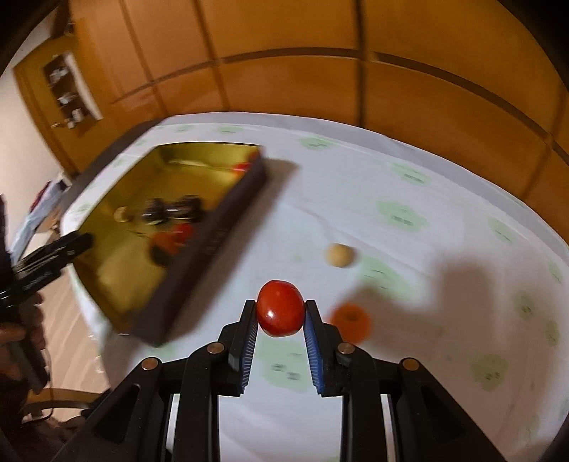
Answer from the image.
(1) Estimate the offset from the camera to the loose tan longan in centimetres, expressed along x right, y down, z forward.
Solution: (5.8, 0.6, 20.7)
